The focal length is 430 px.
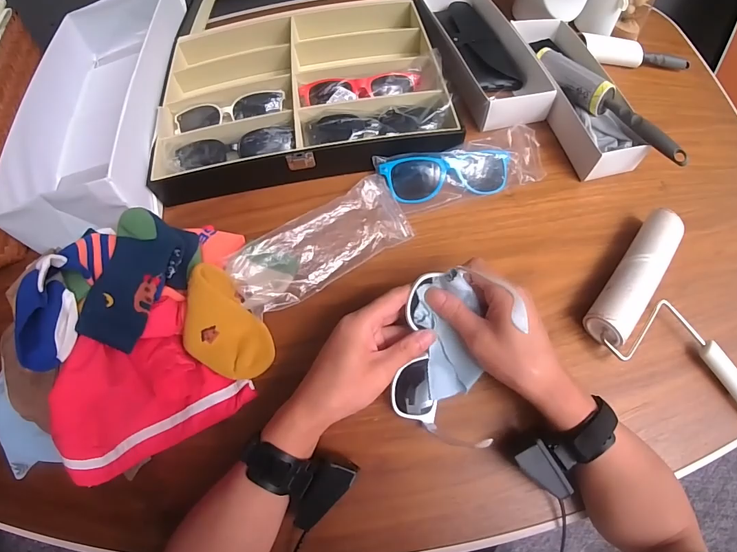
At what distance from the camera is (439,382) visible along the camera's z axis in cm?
36.5

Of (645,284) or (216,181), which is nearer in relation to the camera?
(645,284)

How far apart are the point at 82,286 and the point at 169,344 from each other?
0.099 m

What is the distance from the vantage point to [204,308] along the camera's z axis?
0.357 m

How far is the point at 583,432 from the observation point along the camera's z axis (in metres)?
0.284

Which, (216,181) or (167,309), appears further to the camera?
(216,181)

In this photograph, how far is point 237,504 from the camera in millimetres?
284

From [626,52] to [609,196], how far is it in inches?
10.14

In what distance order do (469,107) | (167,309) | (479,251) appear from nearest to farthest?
1. (167,309)
2. (479,251)
3. (469,107)

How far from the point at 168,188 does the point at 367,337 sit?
290 millimetres

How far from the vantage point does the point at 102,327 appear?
0.308 meters

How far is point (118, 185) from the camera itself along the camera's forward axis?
0.350 m

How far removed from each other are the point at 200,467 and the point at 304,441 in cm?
15.0

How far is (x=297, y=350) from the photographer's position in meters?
0.391

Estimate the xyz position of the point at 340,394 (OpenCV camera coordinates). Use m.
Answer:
(-0.021, 0.088, 0.309)

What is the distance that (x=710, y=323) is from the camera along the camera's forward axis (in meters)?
0.376

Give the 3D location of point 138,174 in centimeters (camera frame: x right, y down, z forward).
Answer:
(-24.0, -10.6, 38.8)

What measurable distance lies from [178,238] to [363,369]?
0.642 ft

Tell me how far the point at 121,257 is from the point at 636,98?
0.676 m

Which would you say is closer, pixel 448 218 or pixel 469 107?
pixel 448 218

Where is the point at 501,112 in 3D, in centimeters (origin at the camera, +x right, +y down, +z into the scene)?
(14.6, -17.8, 42.4)

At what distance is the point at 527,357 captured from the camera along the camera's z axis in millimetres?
305

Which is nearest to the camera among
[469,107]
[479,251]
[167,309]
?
[167,309]
